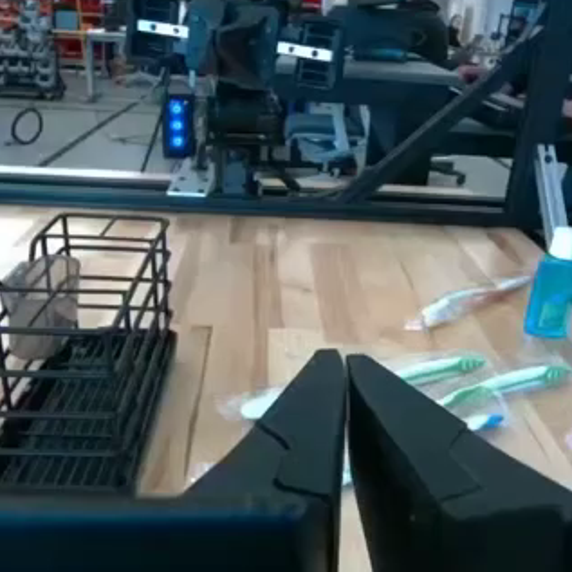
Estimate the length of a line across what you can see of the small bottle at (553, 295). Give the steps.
Physical span: about 9.9 cm
Edge pixels: (543, 336), (571, 228)
Apparent span = sqrt((571 - 543)^2 + (336 - 228)^2) = 112 px
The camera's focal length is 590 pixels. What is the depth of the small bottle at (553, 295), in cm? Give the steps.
Depth = focal length * physical span / apparent span = 590 * 9.9 / 112 = 52.2 cm
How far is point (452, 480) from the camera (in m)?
0.061
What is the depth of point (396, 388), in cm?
8.8
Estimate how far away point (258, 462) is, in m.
0.065
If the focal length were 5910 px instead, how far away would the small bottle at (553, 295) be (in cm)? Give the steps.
Depth = focal length * physical span / apparent span = 5910 * 9.9 / 112 = 522.4 cm
